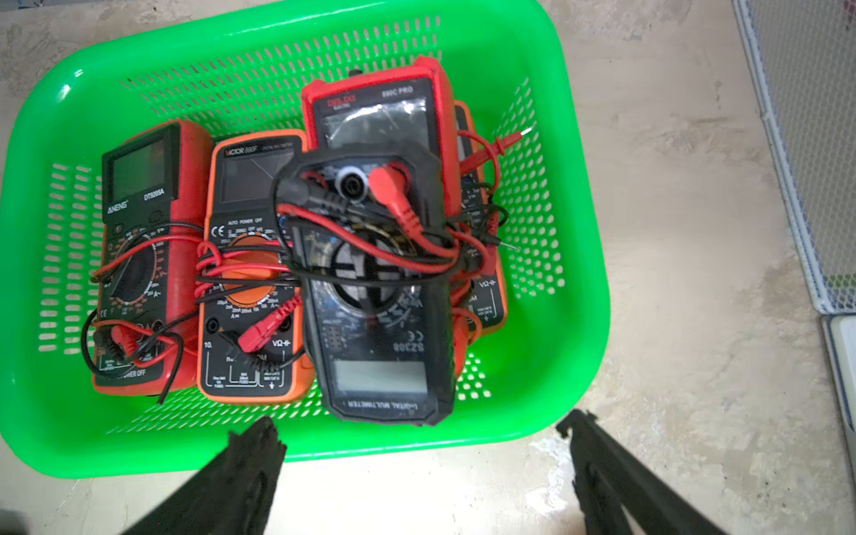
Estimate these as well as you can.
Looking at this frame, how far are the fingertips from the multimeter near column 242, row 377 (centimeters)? 14.8 centimeters.
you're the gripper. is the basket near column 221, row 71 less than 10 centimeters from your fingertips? No.
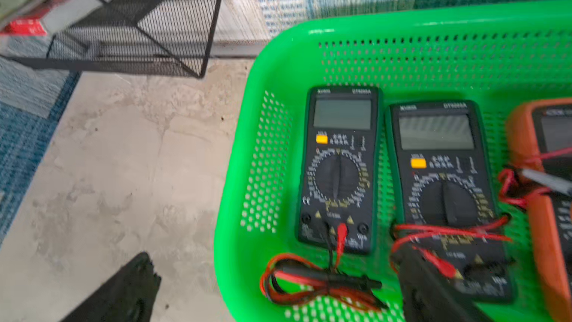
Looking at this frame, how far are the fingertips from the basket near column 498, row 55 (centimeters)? 27.3 centimeters.
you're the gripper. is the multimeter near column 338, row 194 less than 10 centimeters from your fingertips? No.
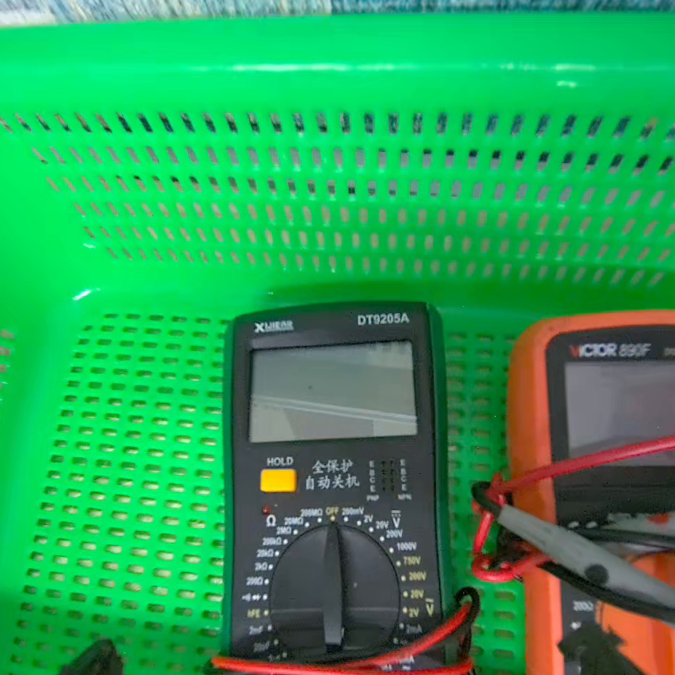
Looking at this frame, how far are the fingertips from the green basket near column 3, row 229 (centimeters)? 20.2 centimeters.
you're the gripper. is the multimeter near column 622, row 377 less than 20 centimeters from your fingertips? Yes.
